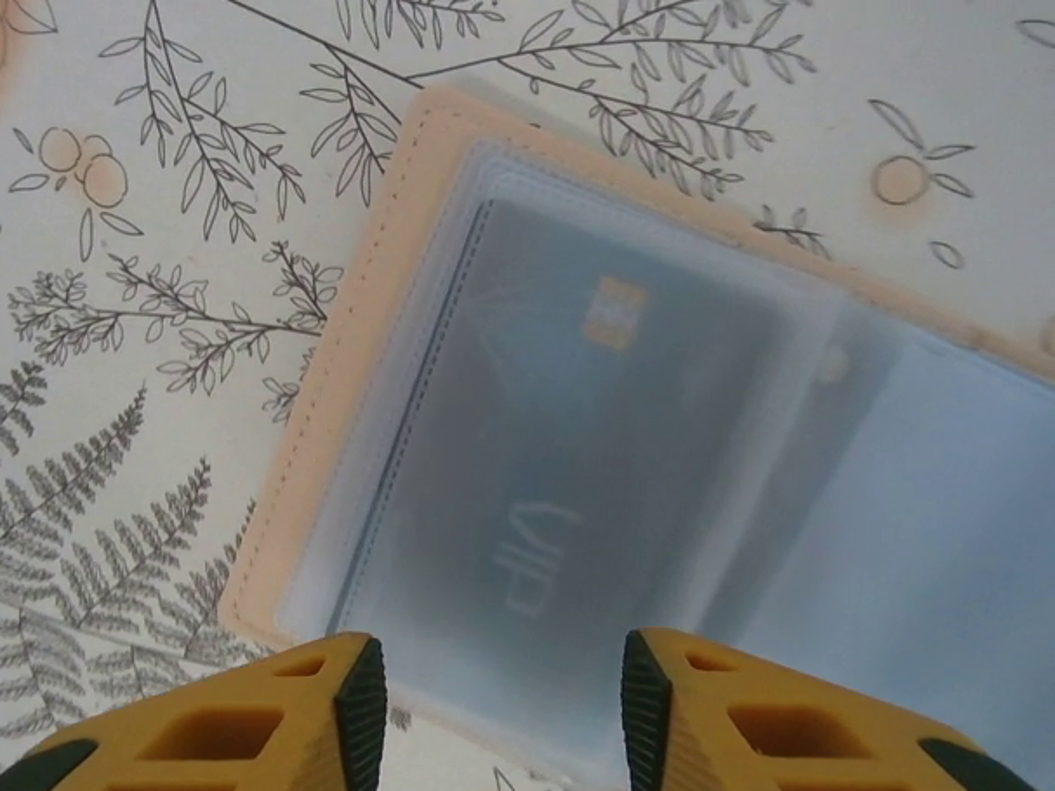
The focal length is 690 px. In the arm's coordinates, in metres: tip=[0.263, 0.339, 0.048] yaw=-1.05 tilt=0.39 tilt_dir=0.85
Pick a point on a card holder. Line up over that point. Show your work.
Card holder: at (329, 409)
Where the gripper would land: (528, 584)
Error right in the image ≈ -0.038 m
Error up in the image ≈ 0.032 m
Image right, in the arm's axes = (cos(yaw), sin(yaw)) = (cos(-1.05), sin(-1.05)) = (0.498, -0.867)
Image up, in the arm's axes = (-sin(yaw), cos(yaw)) = (0.867, 0.498)
Move = error right · image right + error up · image up = -0.038 · (0.498, -0.867) + 0.032 · (0.867, 0.498) = (0.009, 0.049) m
Target = tip + move = (0.263, 0.339) + (0.009, 0.049) = (0.272, 0.388) m
Length of the move = √(0.009² + 0.049²) = 0.050 m
Lined up to begin with (within 0.02 m)? 0.050 ≥ 0.02, so no
